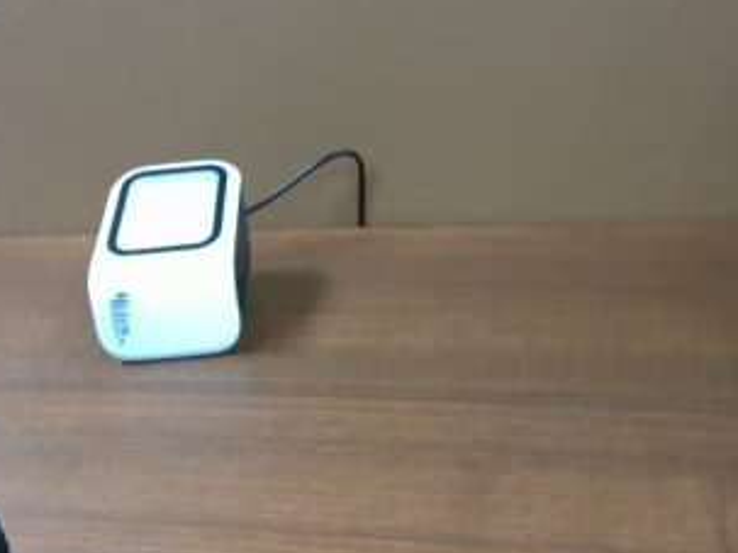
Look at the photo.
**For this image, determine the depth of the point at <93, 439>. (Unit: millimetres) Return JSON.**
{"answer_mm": 426}

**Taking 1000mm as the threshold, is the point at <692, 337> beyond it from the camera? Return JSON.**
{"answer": false}

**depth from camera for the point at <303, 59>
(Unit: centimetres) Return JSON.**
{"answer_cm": 58.7}

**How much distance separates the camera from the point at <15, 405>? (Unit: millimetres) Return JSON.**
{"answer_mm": 464}

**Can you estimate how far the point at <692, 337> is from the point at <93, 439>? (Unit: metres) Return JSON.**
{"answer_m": 0.340}

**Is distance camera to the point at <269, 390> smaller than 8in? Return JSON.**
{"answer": false}

